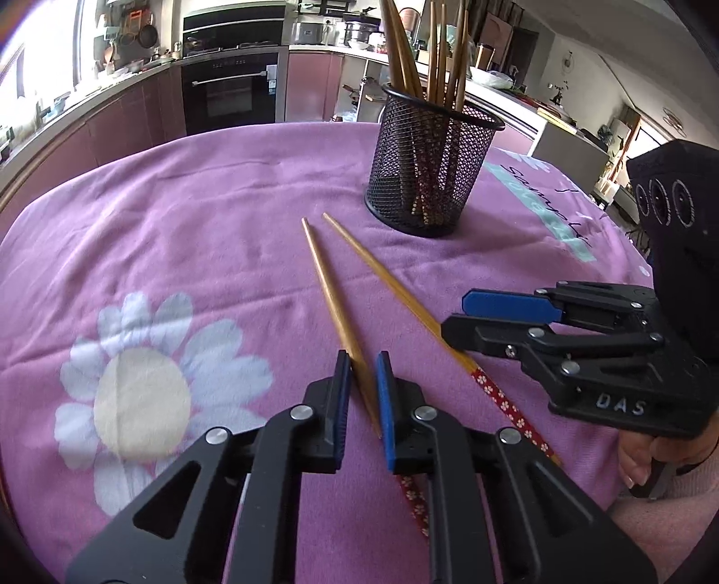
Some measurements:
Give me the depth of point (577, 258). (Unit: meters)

About 0.223 meters.

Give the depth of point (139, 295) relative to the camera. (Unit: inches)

Around 4.9 inches.

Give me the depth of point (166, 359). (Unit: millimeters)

Maybe 109 millimeters.

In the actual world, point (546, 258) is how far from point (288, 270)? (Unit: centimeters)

It's about 21.7 centimeters.

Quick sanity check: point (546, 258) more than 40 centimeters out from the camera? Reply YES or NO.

NO

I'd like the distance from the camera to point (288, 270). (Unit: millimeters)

Looks like 157 millimeters.

